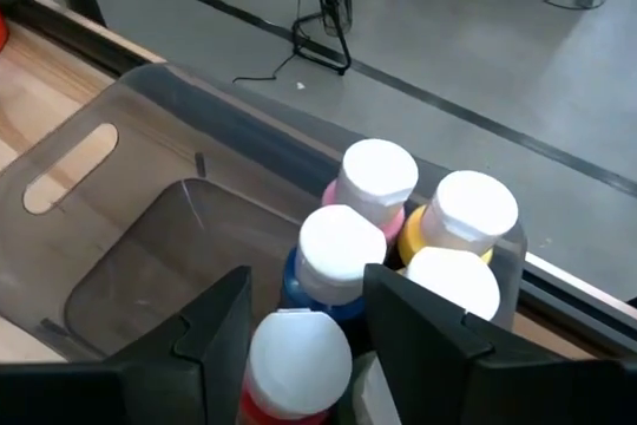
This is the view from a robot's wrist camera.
[INFO] the white cap at (342, 242) distance (gripper tips): 0.014 meters
